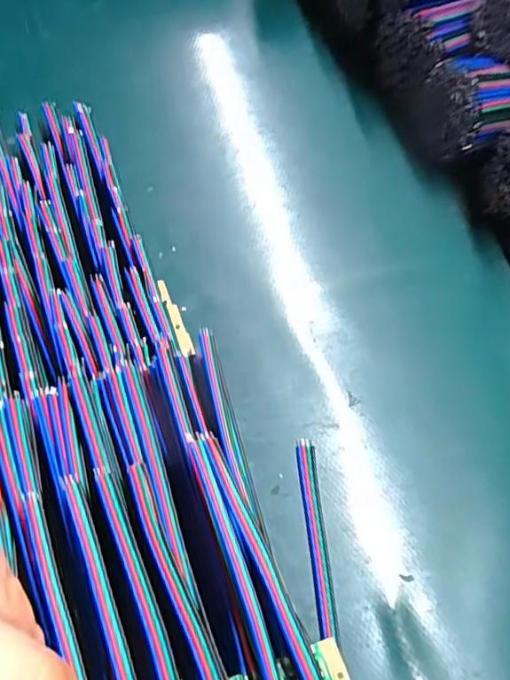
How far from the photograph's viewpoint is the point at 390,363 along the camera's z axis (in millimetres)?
236

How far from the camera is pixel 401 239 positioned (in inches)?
10.54

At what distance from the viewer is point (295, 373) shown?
228mm

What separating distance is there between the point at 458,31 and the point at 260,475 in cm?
21.0

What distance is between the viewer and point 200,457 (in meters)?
0.15

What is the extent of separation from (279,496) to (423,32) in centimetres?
20.9

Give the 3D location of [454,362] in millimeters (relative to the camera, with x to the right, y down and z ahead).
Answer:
(80, 10, 239)

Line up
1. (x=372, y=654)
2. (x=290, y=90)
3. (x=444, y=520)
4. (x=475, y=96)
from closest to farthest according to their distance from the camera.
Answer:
(x=372, y=654)
(x=444, y=520)
(x=475, y=96)
(x=290, y=90)

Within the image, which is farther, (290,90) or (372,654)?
(290,90)

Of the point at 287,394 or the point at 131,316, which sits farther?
the point at 287,394

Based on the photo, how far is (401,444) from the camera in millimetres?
220

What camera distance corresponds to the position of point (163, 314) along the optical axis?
0.652 ft

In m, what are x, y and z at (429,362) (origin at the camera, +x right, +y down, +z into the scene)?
(0.070, 0.010, 0.237)

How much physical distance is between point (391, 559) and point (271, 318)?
104mm

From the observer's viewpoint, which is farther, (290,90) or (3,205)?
(290,90)

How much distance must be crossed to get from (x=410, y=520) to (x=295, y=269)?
0.11 m

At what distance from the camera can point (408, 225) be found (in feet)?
0.89

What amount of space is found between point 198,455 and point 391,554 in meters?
0.10

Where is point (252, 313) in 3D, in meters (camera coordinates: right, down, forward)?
(-0.002, -0.010, 0.237)

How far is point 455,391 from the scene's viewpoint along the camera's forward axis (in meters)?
0.23

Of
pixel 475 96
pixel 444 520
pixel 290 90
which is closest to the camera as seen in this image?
pixel 444 520

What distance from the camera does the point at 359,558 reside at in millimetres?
201
